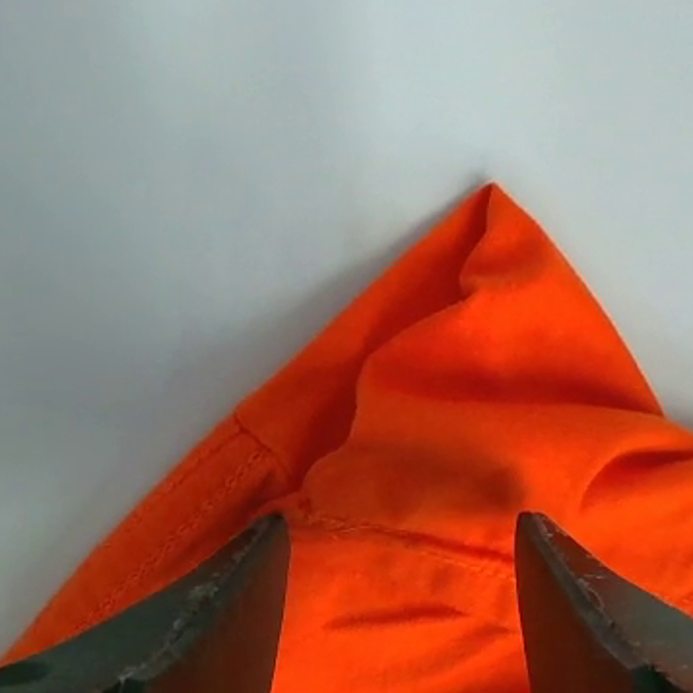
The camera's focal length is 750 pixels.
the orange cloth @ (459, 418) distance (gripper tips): 1.2 inches.
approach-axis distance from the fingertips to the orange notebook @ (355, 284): Not visible.
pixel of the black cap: No black cap visible.
